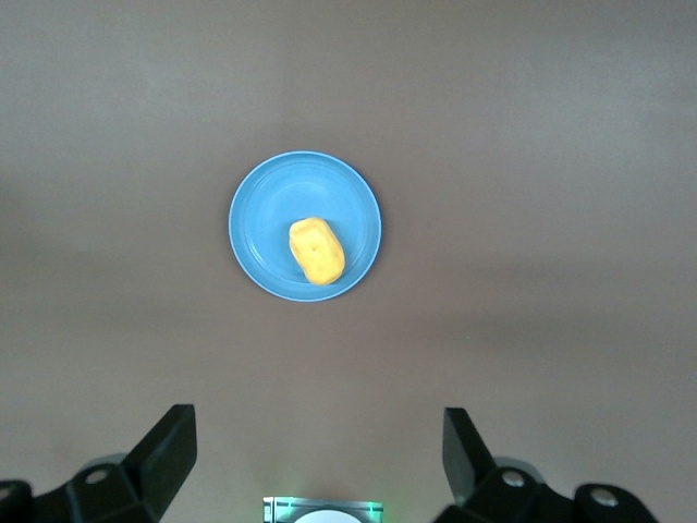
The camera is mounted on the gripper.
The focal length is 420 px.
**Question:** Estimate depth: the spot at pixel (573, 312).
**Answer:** approximately 23.4 inches

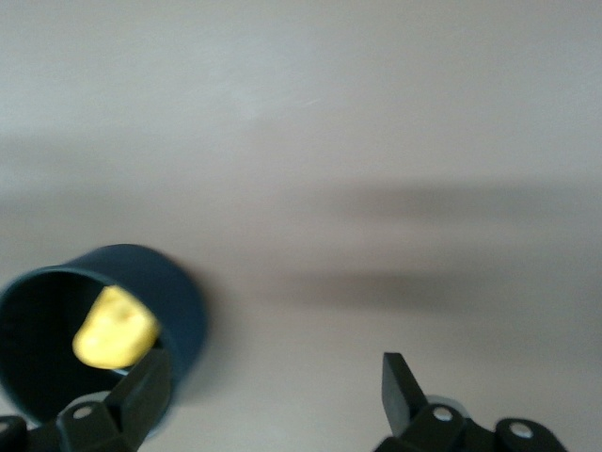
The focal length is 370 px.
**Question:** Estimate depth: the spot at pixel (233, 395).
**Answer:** approximately 15.1 inches

